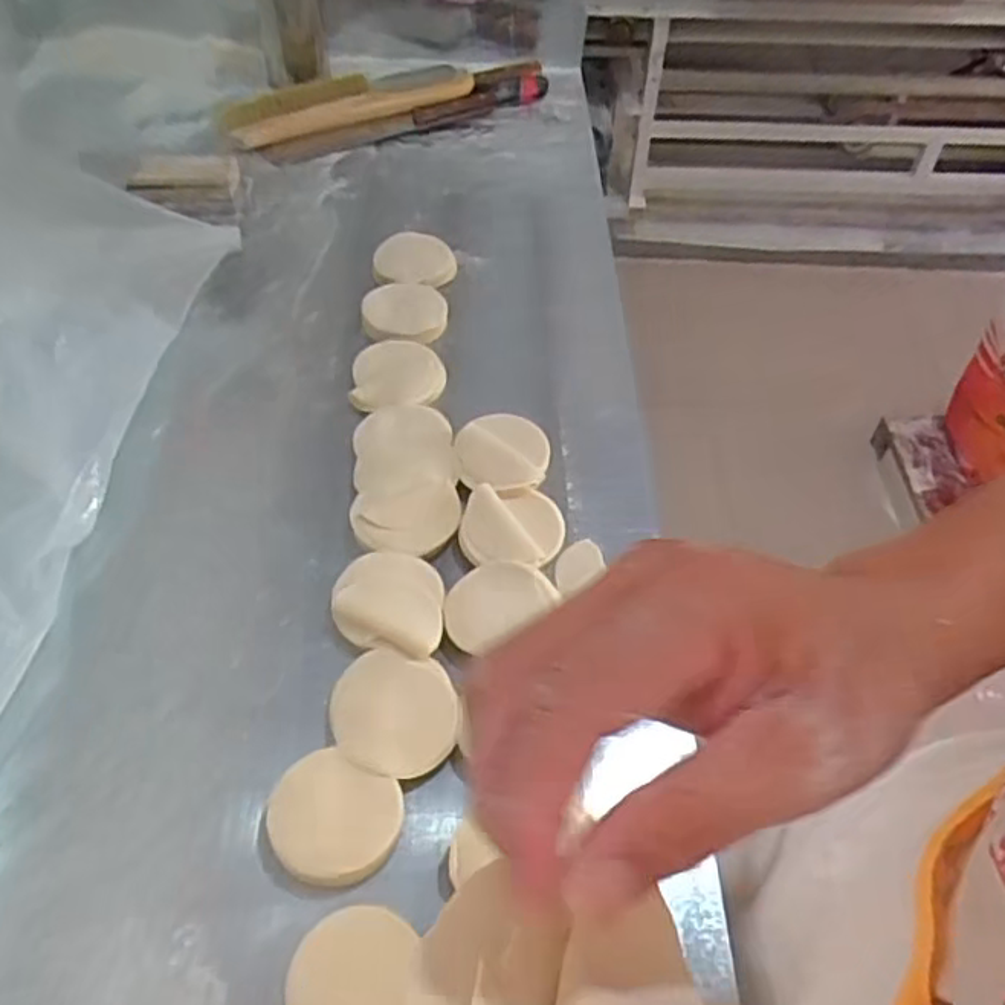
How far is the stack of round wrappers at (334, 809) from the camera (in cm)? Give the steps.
Edges: (265, 817), (404, 817)
Real span: about 9.2 cm
Span in the image = 404 - 265 = 139 px
Focal length: about 880 px
Depth = focal length * real span / span in the image = 880 * 9.2 / 139 = 58.2 cm
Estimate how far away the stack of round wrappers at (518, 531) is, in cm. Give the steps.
Edges: (458, 529), (565, 528)
Real span: about 9.1 cm
Span in the image = sqrt((565 - 458)^2 + (529 - 528)^2) = 107 px
Depth = focal length * real span / span in the image = 880 * 9.1 / 107 = 74.8 cm
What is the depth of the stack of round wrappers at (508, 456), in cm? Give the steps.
Edges: (454, 451), (550, 451)
Real span: about 8.8 cm
Span in the image = 550 - 454 = 96 px
Depth = focal length * real span / span in the image = 880 * 8.8 / 96 = 80.7 cm
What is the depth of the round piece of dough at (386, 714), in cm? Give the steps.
Edges: (328, 716), (460, 716)
Real span: about 9.5 cm
Span in the image = 460 - 328 = 132 px
Depth = focal length * real span / span in the image = 880 * 9.5 / 132 = 63.3 cm
